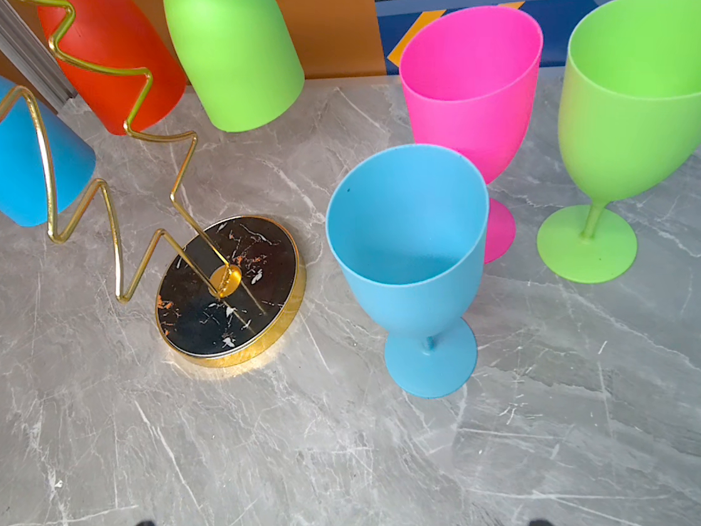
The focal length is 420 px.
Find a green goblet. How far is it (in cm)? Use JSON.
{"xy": [662, 50], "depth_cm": 25.2}
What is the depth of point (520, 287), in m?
0.355
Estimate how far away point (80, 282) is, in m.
0.505
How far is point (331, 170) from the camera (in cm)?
48.2
